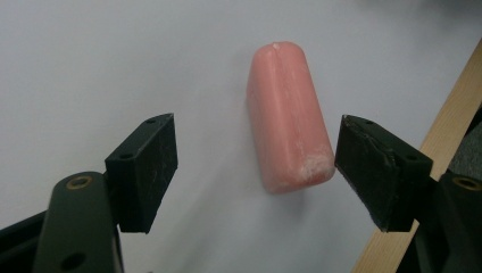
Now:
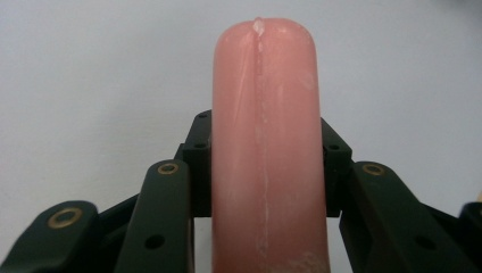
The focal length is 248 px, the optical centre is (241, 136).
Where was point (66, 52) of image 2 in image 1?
[20, 67]
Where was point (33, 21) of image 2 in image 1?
out of view
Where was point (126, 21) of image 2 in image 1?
[77, 35]
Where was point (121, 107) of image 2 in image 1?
[71, 113]
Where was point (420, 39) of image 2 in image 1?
[352, 33]
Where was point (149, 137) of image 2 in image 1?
[97, 138]
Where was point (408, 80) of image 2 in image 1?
[342, 71]
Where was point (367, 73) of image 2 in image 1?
hidden
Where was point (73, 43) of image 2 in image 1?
[26, 59]
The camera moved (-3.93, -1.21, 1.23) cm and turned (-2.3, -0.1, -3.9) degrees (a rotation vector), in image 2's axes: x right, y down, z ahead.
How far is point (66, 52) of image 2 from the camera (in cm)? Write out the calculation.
Same point in image 1: (20, 67)
Lens distortion: small
With the camera's turn undone = (20, 67) rotated by (2.3, 0.1, 3.9) degrees = (23, 41)
Shift in x = 23 − 66 = -43 px
Pixels from centre = 23 − 241 = -218 px
Depth = (focal length × move right − pixels from centre × move ahead) / shift = (248 × (-3.93) − (-218) × 1.23) / (-43) = (-974.64 − (-268.14)) / (-43) = -706.5 / (-43) = 16.4 cm
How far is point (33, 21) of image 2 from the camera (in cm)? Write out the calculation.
Same point in image 1: out of view, so can't triangulate
Depth ≈ 17.0 cm
